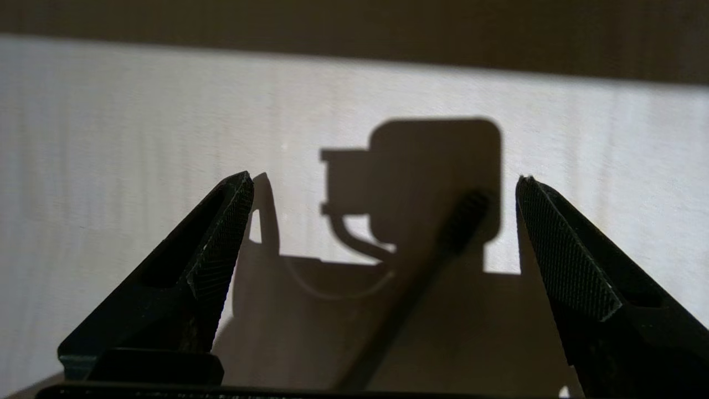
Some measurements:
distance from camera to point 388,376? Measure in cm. ~14.3 centimeters
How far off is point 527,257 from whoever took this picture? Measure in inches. ~5.0 inches
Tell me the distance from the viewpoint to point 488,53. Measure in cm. ~12.0 centimeters
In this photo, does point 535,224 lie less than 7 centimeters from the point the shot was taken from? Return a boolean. false
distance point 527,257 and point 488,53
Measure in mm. ~73 millimeters
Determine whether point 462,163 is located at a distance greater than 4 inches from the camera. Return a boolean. true
